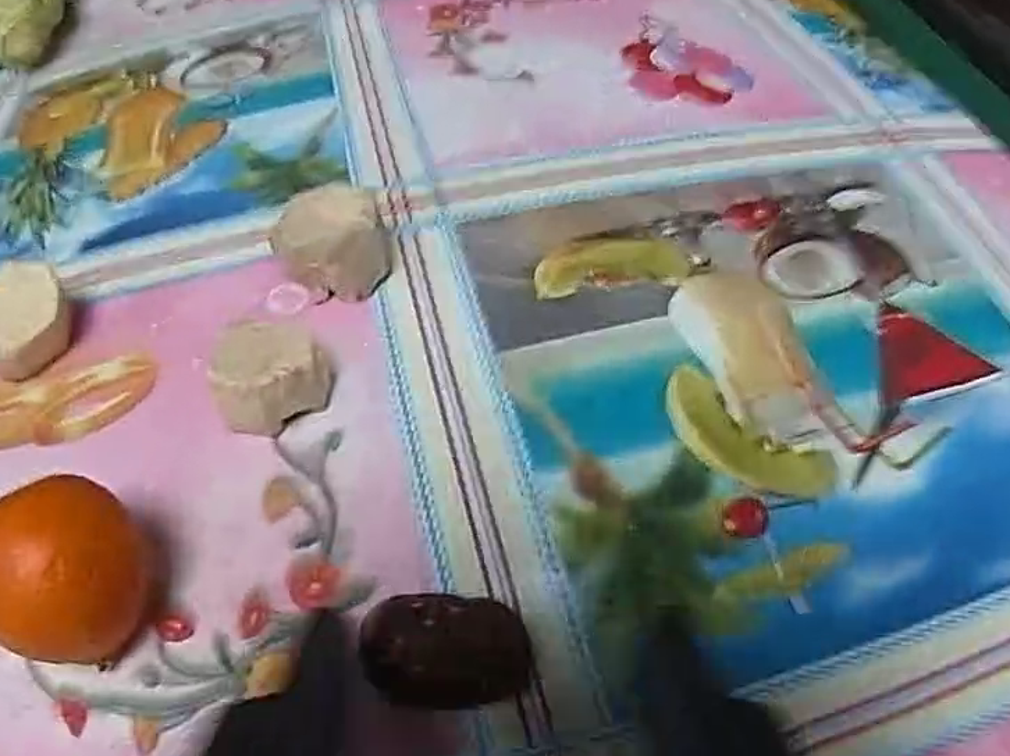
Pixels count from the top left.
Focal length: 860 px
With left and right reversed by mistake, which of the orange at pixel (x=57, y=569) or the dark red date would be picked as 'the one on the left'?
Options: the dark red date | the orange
the dark red date
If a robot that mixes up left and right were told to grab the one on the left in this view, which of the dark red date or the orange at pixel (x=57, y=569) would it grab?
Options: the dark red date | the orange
the dark red date
